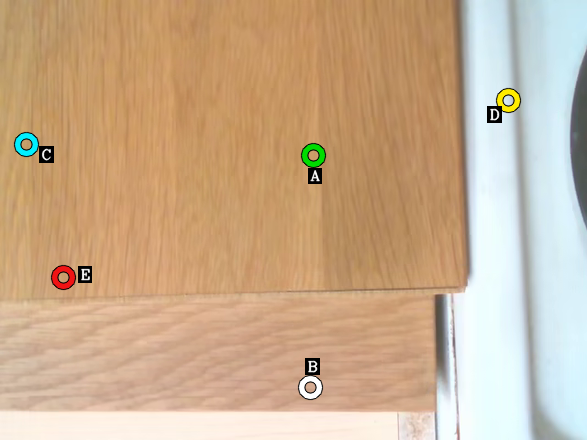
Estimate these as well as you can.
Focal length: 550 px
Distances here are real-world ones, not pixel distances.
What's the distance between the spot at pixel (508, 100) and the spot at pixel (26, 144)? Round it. approximately 17cm
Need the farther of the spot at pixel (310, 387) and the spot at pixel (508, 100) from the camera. the spot at pixel (310, 387)
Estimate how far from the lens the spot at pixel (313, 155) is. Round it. approximately 20cm
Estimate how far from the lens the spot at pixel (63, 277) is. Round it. approximately 19cm
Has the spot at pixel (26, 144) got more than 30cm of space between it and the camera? no
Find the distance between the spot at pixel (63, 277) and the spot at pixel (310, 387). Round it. approximately 11cm
